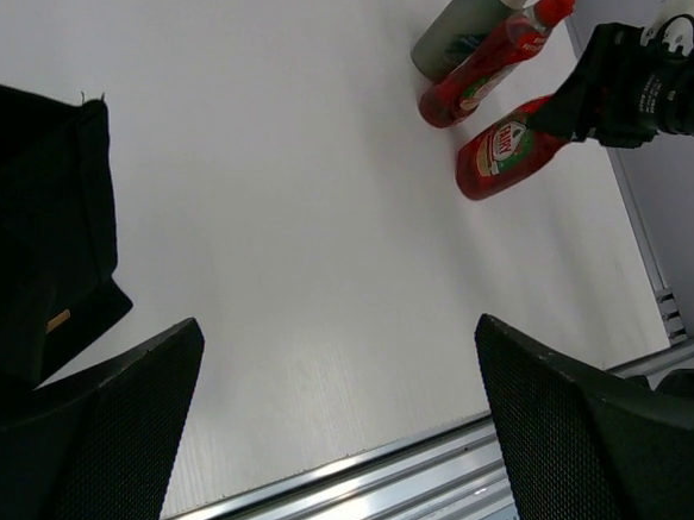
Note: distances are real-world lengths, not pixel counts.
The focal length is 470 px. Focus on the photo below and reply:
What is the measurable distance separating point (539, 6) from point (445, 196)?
22.6 cm

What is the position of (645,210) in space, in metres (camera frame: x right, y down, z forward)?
(0.522, -0.087, 0.811)

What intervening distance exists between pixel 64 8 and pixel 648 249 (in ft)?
2.857

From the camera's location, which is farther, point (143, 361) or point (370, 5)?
point (370, 5)

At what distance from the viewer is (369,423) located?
0.478 m

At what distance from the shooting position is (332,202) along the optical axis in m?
0.523

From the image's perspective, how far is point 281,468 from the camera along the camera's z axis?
431 millimetres

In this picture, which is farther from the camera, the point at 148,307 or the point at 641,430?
the point at 148,307

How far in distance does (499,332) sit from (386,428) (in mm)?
391

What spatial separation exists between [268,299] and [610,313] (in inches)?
20.18

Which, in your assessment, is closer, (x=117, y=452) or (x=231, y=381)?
(x=117, y=452)

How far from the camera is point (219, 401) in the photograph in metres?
0.422

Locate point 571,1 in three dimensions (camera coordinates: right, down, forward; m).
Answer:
(0.218, -0.250, 0.453)

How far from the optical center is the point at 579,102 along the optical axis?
42.8 centimetres

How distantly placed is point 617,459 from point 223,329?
40.1 centimetres

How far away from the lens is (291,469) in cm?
43.4

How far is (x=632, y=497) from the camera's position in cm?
6.9

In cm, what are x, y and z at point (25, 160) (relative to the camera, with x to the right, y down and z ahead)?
(-10.3, -3.2, 14.7)

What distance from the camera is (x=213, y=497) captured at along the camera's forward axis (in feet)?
1.311

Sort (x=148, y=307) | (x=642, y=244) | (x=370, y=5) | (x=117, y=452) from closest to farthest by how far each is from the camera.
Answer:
(x=117, y=452)
(x=148, y=307)
(x=370, y=5)
(x=642, y=244)

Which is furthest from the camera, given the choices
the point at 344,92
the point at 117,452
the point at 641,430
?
the point at 344,92

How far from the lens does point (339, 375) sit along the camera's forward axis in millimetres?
477

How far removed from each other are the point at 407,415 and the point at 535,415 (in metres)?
0.419
